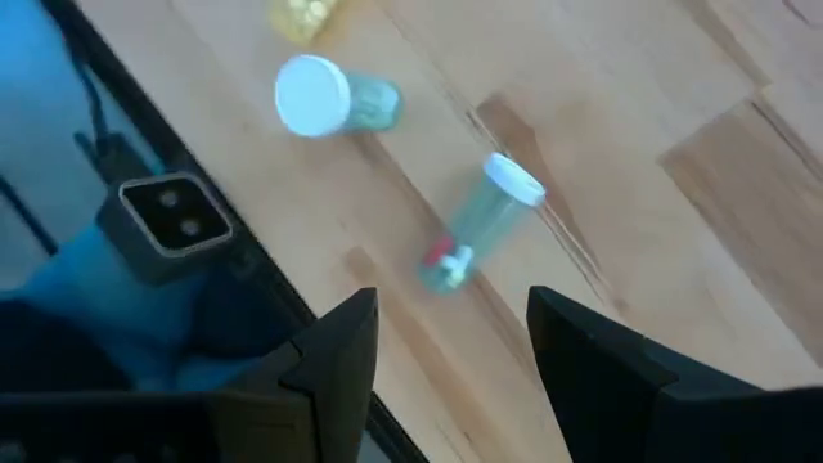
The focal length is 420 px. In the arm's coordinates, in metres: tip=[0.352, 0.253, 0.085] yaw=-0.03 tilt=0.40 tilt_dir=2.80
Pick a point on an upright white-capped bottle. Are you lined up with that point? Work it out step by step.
Upright white-capped bottle: pixel (332, 98)
Going straight down, the gripper lands at: (514, 230)
Offset right in the picture ≈ -0.054 m
Offset up in the picture ≈ 0.053 m
Picture right, in the arm's axes = (cos(yaw), sin(yaw)) = (cos(-0.03), sin(-0.03)) = (1.000, -0.030)
Picture up, in the arm's axes = (-sin(yaw), cos(yaw)) = (0.030, 1.000)
Move = offset right × picture right + offset up × picture up = -0.054 × (1.000, -0.030) + 0.053 × (0.030, 1.000) = (-0.052, 0.055) m
Target = tip + move = (0.352, 0.253) + (-0.052, 0.055) = (0.300, 0.308) m
Distance to move = √((-0.052)² + 0.055²) = 0.076 m
Lined up (within 0.02 m)? 0.076 ≥ 0.02, so no
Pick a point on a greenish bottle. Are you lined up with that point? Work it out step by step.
Greenish bottle: pixel (479, 221)
Going straight down, the gripper lands at: (514, 230)
Offset right in the picture ≈ -0.014 m
Offset up in the picture ≈ 0.005 m
Picture right, in the arm's axes = (cos(yaw), sin(yaw)) = (cos(-0.03), sin(-0.03)) = (1.000, -0.030)
Picture up, in the arm's axes = (-sin(yaw), cos(yaw)) = (0.030, 1.000)
Move = offset right × picture right + offset up × picture up = -0.014 × (1.000, -0.030) + 0.005 × (0.030, 1.000) = (-0.014, 0.005) m
Target = tip + move = (0.352, 0.253) + (-0.014, 0.005) = (0.338, 0.258) m
Distance to move = √((-0.014)² + 0.005²) = 0.015 m
Lined up (within 0.02 m)? 0.015 < 0.02, so yes
